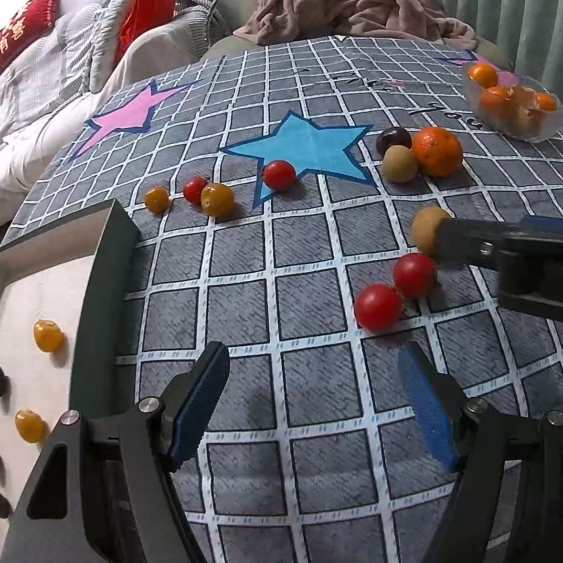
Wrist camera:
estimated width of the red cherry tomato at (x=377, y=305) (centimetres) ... 2.2
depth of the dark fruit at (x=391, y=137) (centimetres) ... 19.4
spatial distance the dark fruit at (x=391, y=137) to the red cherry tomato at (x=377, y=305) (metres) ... 0.132
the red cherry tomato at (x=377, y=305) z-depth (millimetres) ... 131
